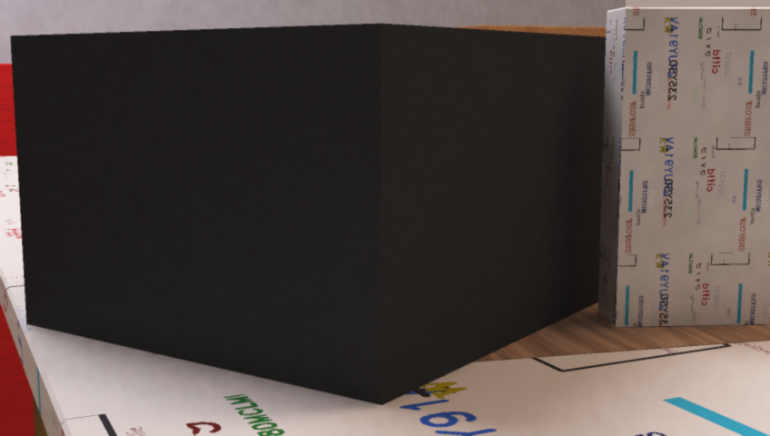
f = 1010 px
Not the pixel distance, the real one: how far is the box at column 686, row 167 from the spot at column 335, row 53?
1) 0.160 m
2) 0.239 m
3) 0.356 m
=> 2
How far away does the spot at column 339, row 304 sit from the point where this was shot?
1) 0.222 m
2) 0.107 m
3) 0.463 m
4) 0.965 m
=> 3
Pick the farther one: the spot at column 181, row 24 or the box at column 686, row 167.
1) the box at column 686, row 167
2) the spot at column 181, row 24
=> 2
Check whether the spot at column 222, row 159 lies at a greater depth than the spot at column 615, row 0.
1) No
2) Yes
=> 1
